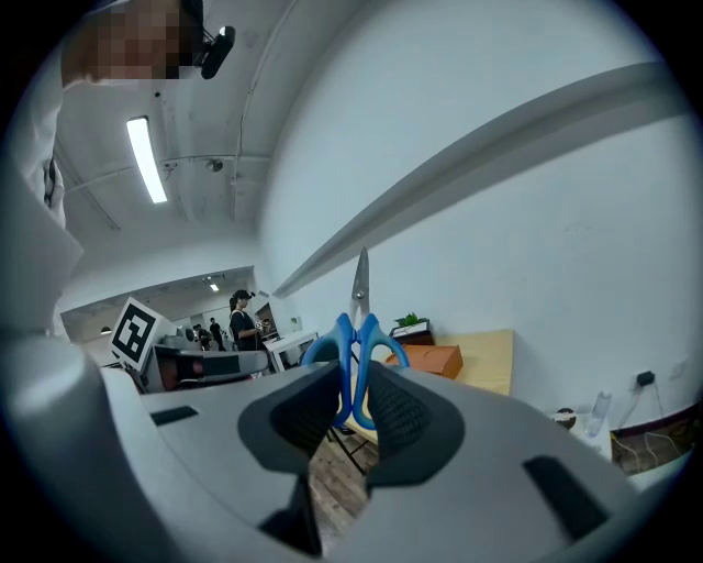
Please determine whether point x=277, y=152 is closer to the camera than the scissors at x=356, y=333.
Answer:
no
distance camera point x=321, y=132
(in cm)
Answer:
99 cm
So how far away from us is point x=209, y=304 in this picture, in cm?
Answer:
426 cm
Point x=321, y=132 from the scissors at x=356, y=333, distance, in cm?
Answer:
146 cm
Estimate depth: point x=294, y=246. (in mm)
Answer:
1641 mm
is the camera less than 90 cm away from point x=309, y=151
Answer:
no
